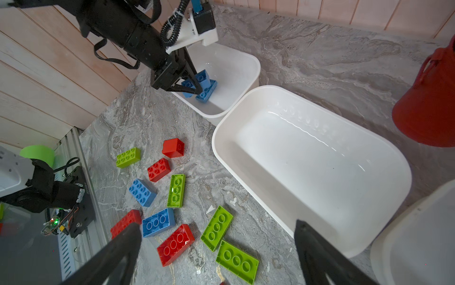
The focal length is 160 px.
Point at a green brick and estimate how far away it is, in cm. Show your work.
Position in the image: (212, 235)
Opposite edges: (208, 224), (225, 233)
Size in the image = sqrt((225 - 208)^2 + (233 - 224)^2) = 19 px
Real size ≈ 3.5 cm
Depth = focal length * real size / size in the image = 160 * 3.5 / 19 = 29.5 cm
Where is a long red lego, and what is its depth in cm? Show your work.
Position in the image: (180, 239)
Opposite edges: (160, 259), (190, 230)
Size in the image = sqrt((190 - 160)^2 + (259 - 230)^2) = 42 px
Real size ≈ 7.2 cm
Depth = focal length * real size / size in the image = 160 * 7.2 / 42 = 27.4 cm
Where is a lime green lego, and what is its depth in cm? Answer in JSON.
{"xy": [239, 262], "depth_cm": 25.2}
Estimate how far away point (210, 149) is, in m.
0.37
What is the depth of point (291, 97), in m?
0.29
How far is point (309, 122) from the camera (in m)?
0.29
